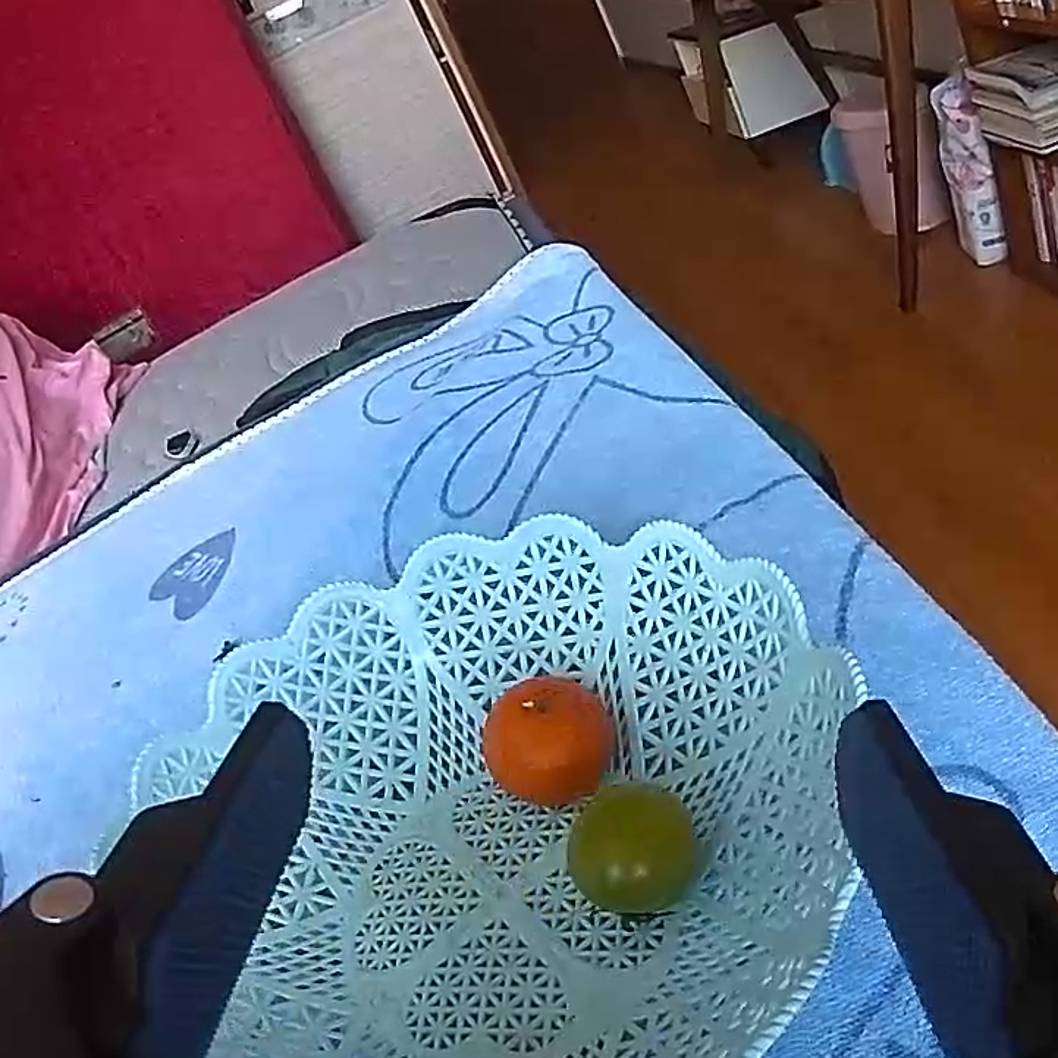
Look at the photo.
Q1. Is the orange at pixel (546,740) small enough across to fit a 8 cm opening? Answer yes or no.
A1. yes

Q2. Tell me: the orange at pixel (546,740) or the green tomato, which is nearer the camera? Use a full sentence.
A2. For the orange at pixel (546,740) versus the green tomato, closer to the camera is the green tomato.

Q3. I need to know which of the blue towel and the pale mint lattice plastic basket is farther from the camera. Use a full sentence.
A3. Checking the blue towel against the pale mint lattice plastic basket, the farther from the camera turns out to be the blue towel.

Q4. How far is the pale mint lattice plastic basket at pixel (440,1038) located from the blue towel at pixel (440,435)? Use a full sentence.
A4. The distance of the pale mint lattice plastic basket at pixel (440,1038) from the blue towel at pixel (440,435) is about 31.5 cm.

